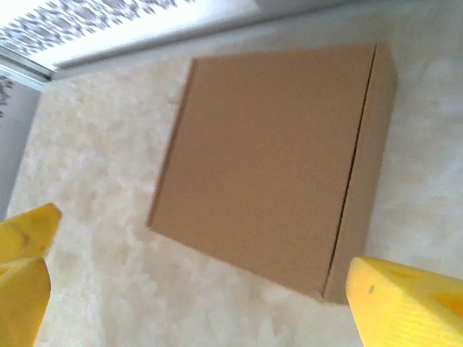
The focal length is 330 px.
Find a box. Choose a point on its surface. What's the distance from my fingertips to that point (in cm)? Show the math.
Where the fingertips would meet: pixel (198, 274), depth ≈ 9.3 cm
Box: pixel (269, 176), depth ≈ 21.2 cm
Ahead = object depth - fingertip depth = 21.2 - 9.3 = 11.9 cm
Right of the fingertips ≈ 4.6 cm
Down from the fingertips ≈ -1.8 cm
Total distance = √(ahead² + right² + down²) = √(11.9² + 4.6² + (-1.8)²) = 12.9 cm
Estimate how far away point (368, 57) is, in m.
0.192
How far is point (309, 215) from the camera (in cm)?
19.0
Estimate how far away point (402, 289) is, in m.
0.071
